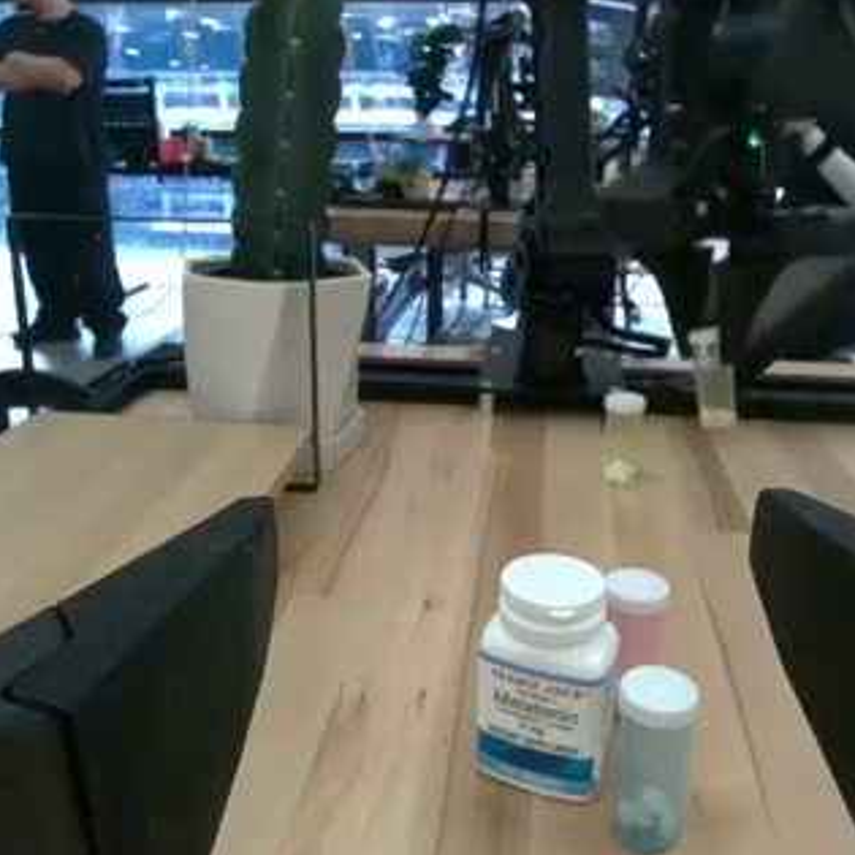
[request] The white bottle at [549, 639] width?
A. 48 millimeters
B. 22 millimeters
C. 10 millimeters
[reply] A. 48 millimeters
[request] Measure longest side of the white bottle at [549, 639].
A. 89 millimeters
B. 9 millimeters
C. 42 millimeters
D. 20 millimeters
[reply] A. 89 millimeters
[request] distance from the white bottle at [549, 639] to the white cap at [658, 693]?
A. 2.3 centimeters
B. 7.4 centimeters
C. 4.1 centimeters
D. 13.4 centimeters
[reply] C. 4.1 centimeters
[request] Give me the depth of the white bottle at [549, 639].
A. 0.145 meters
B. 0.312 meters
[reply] B. 0.312 meters
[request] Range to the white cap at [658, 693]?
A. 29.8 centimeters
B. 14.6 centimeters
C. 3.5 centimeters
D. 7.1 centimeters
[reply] A. 29.8 centimeters
